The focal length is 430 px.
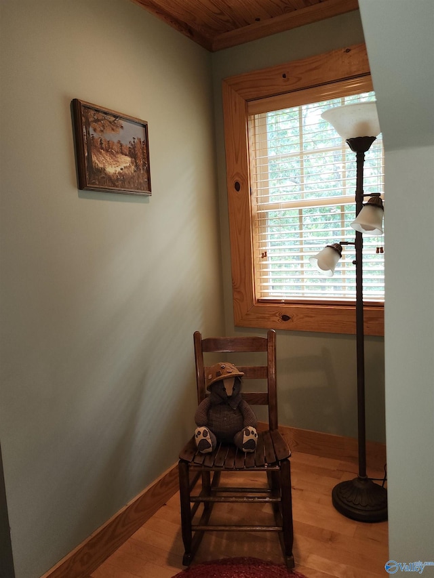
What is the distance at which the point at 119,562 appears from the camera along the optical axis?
1.78 m

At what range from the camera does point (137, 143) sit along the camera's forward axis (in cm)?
197

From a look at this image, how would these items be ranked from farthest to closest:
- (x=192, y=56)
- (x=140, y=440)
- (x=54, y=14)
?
(x=192, y=56), (x=140, y=440), (x=54, y=14)

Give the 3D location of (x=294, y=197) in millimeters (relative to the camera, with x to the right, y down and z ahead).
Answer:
(446, -526, 2461)

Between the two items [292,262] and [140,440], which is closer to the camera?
[140,440]

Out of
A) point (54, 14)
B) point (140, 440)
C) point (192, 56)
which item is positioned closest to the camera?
point (54, 14)

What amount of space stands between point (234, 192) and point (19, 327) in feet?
5.09

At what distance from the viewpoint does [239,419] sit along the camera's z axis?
1886mm

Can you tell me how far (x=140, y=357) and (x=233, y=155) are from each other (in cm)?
133

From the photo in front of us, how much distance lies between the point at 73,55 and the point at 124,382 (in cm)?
136

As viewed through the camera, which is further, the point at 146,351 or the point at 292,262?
the point at 292,262

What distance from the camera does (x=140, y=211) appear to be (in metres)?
2.01

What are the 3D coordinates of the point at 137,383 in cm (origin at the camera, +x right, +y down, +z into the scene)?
(-37, 45, 202)

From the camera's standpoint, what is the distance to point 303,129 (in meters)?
2.38

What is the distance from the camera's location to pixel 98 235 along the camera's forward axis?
179 centimetres

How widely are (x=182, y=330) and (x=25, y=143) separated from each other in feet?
4.01

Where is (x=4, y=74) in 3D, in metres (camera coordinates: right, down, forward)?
(-0.70, -0.71, 1.41)

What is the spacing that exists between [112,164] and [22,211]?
0.48m

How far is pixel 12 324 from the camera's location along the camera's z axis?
4.74 feet

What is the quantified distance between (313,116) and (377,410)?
5.40 ft

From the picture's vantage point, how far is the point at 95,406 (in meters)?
1.78

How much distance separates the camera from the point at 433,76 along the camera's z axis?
104 centimetres
